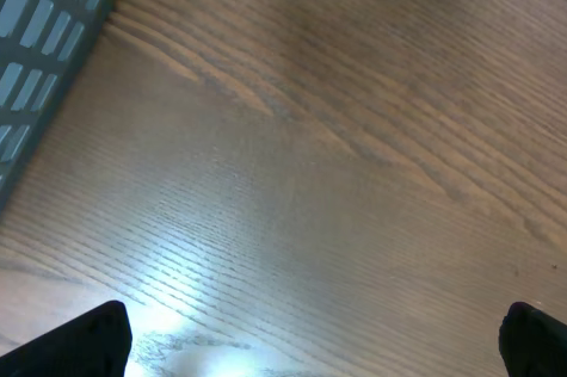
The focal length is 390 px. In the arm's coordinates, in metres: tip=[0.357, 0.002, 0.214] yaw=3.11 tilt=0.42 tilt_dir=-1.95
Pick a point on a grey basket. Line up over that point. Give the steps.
Grey basket: at (16, 19)
Going straight down, the gripper lands at: (271, 209)
Gap right in the picture ≈ -0.125 m
Gap up in the picture ≈ 0.105 m
Picture right, in the arm's axes = (cos(yaw), sin(yaw)) = (cos(3.11), sin(3.11)) = (-1.000, 0.032)
Picture up, in the arm's axes = (-sin(yaw), cos(yaw)) = (-0.032, -1.000)
Move = gap right × picture right + gap up × picture up = -0.125 × (-1.000, 0.032) + 0.105 × (-0.032, -1.000) = (0.122, -0.109) m
Target = tip + move = (0.357, 0.002) + (0.122, -0.109) = (0.479, -0.107) m
Distance to move = √(0.122² + (-0.109)²) = 0.164 m
Already lined up (within 0.02 m)? 0.164 ≥ 0.02, so no
